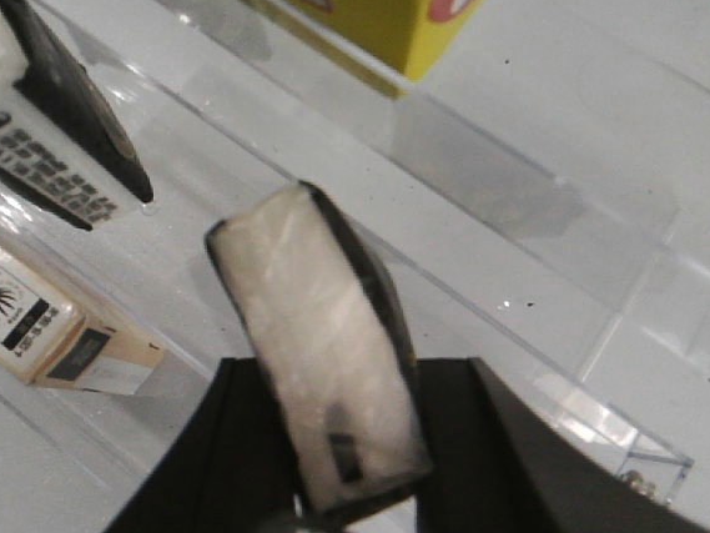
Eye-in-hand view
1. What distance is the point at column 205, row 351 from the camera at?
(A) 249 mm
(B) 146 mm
(A) 249 mm
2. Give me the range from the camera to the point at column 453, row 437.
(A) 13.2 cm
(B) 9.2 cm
(B) 9.2 cm
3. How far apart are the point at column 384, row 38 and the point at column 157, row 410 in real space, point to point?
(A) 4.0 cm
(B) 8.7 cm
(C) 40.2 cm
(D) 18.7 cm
(D) 18.7 cm
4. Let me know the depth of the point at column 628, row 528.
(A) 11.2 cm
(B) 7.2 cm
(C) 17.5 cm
(B) 7.2 cm
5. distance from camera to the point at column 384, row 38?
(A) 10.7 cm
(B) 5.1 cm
(A) 10.7 cm
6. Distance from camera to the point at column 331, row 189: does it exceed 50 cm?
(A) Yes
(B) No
(B) No
